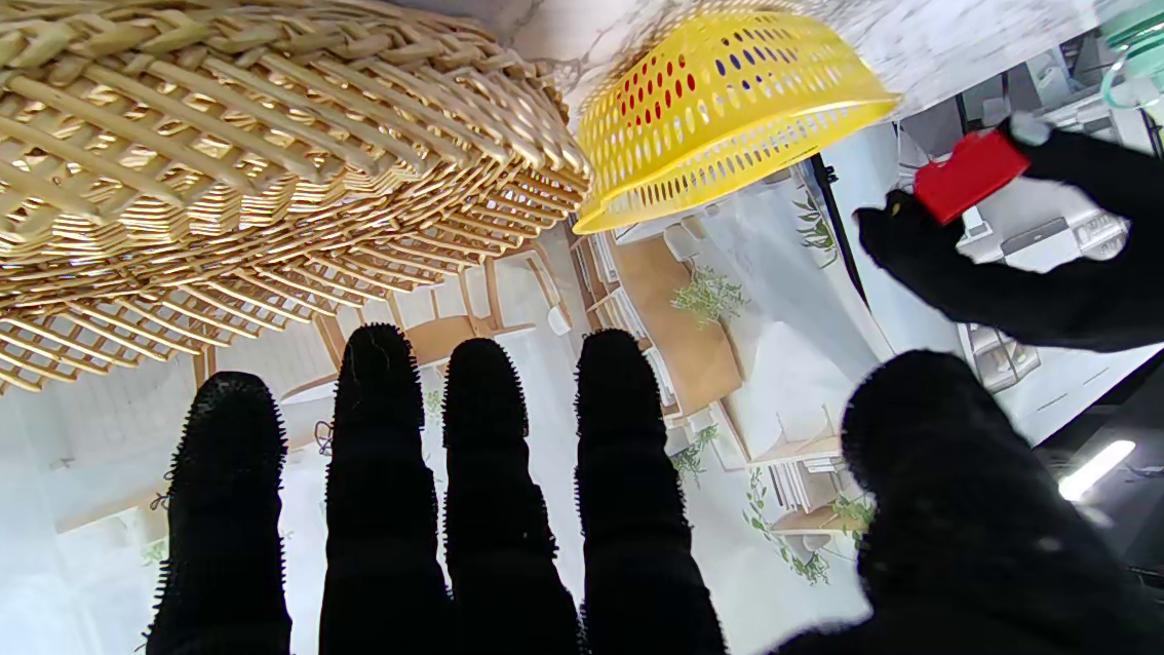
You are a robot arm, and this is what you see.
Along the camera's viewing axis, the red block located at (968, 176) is 23.0 centimeters out.
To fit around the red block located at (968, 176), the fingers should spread 2.4 centimeters.
